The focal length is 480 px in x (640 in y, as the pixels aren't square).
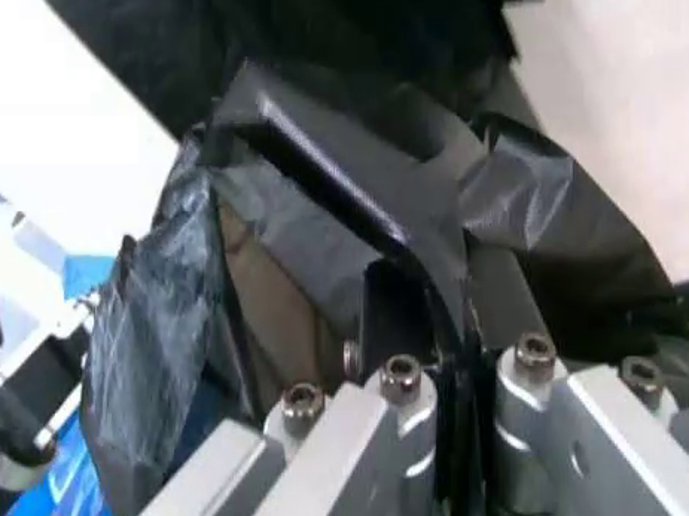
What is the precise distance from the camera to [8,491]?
0.286 m

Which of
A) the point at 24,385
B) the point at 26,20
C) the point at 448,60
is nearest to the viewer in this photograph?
the point at 24,385

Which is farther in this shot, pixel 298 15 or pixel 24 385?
pixel 298 15

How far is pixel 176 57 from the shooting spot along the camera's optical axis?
0.372 metres

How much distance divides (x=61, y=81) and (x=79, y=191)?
145 mm

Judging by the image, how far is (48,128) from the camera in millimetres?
600

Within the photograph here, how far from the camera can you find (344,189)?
4.72 inches

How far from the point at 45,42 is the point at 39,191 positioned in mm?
215

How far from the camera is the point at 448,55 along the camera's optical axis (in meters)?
0.345

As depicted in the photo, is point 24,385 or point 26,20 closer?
point 24,385

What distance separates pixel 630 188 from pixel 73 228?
0.724 metres

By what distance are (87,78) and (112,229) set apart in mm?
209

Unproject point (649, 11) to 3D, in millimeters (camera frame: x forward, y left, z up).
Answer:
(368, -245, 148)

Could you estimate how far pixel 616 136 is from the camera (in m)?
0.443

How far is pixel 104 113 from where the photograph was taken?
22.23 inches

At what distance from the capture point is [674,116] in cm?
41.8

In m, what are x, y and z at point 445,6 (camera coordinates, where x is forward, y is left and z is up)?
(0.321, -0.069, 0.128)

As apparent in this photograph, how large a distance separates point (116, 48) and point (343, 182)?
0.308 meters

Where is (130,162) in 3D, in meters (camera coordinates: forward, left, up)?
(0.609, 0.264, 0.089)

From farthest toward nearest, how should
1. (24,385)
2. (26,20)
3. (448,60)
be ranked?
(26,20)
(448,60)
(24,385)

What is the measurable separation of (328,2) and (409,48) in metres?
0.066

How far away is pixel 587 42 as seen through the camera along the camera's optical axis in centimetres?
39.5
